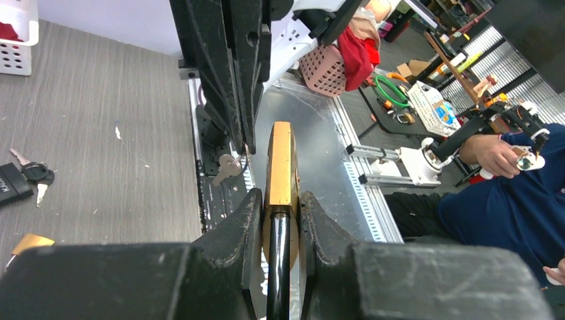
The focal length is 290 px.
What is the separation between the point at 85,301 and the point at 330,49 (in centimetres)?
96.0

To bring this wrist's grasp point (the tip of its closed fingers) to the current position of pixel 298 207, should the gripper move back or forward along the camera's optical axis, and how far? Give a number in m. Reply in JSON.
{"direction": "back", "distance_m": 0.023}

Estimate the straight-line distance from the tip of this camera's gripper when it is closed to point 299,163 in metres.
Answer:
0.65

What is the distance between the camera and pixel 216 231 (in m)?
0.09

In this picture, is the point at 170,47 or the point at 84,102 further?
the point at 170,47

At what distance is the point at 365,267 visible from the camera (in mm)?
36

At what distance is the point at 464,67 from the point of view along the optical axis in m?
2.63

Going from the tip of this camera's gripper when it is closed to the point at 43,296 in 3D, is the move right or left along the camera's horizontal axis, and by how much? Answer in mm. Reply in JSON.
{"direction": "left", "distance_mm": 23}

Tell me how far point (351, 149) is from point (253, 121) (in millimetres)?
772

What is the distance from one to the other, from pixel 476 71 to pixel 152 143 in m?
3.60

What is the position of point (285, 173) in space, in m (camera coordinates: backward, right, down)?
(-0.124, 0.001, 0.005)

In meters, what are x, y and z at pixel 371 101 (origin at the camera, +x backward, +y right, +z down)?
(-1.301, 0.404, -0.275)

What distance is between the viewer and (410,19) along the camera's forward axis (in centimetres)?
401.5

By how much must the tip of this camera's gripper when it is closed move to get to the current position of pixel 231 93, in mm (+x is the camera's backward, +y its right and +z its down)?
(-53, -33, -66)

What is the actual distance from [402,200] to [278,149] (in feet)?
3.65

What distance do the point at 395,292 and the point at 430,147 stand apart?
1114 millimetres

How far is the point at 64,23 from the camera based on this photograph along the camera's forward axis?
2.114 feet

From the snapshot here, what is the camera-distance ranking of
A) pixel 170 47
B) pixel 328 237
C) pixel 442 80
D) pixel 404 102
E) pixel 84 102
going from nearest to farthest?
pixel 328 237 < pixel 84 102 < pixel 170 47 < pixel 404 102 < pixel 442 80

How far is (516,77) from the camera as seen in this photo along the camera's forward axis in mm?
3078

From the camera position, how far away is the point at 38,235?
0.41m

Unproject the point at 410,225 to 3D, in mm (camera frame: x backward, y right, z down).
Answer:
(-1034, 463, 228)

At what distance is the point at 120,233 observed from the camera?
1.568ft

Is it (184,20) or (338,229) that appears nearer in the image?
(338,229)

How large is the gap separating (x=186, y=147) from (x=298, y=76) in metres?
0.55

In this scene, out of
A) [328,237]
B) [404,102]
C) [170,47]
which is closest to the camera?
[328,237]

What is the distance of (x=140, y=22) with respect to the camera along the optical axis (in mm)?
696

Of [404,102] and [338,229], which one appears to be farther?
[404,102]
